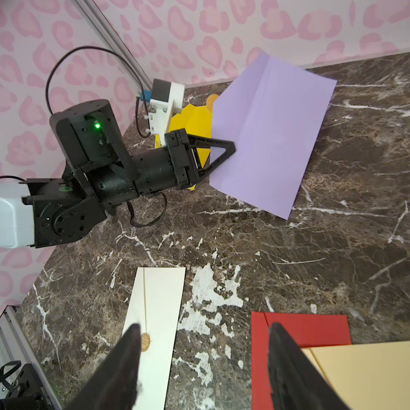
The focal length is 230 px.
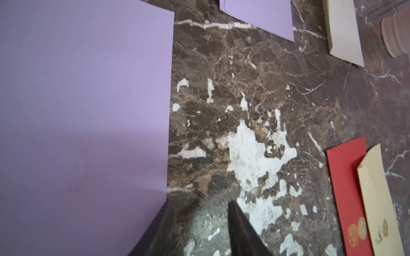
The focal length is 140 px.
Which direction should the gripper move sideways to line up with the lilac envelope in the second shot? left
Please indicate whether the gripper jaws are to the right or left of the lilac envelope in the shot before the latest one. left
